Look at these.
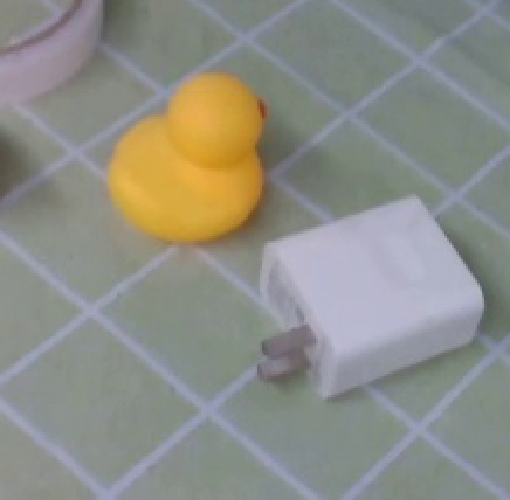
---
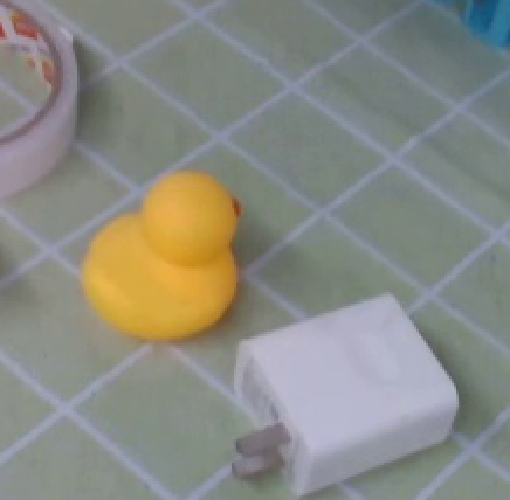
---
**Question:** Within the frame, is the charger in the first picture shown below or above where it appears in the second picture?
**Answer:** above

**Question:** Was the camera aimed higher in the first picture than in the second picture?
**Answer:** no

